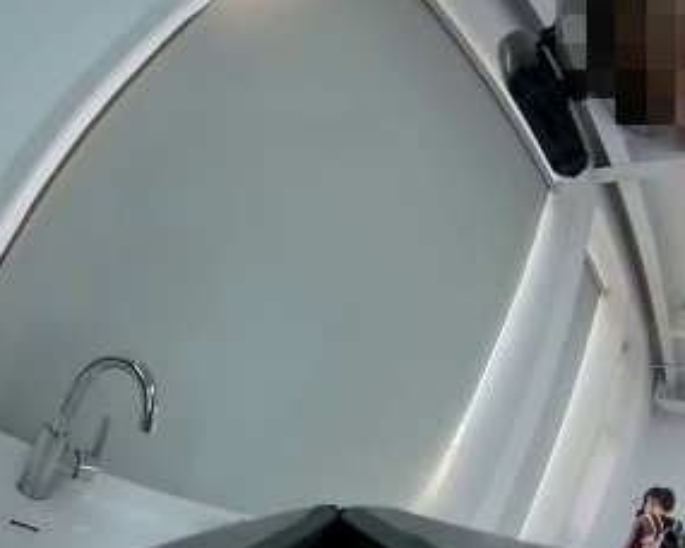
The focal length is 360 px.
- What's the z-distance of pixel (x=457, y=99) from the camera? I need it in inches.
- Close to 51.9 inches.
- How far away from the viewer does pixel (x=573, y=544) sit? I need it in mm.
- I'd say 2081 millimetres.
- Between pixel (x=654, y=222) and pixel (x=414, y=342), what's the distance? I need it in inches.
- Approximately 79.9 inches.
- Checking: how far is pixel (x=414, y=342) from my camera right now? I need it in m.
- The camera is 1.153 metres from pixel (x=414, y=342).
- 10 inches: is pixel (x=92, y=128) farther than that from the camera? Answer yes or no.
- Yes.
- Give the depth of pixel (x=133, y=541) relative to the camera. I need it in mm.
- That's 412 millimetres.
